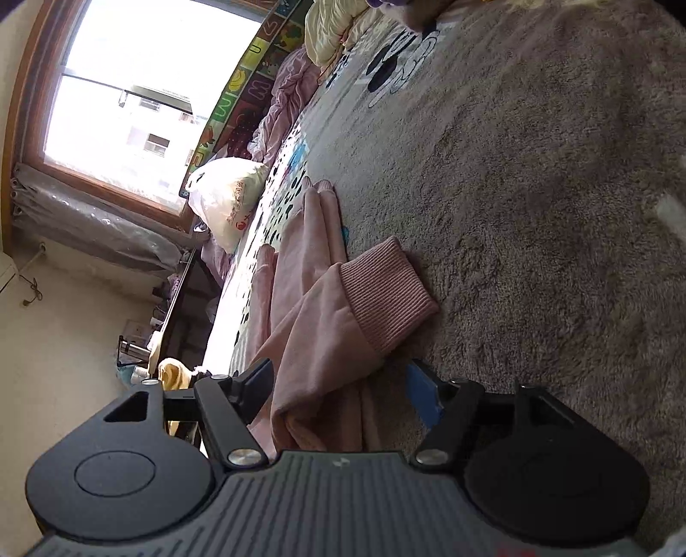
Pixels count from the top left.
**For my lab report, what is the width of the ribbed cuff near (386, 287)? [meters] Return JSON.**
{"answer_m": 0.039}

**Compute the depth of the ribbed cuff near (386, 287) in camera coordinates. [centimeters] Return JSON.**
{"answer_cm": 16.3}

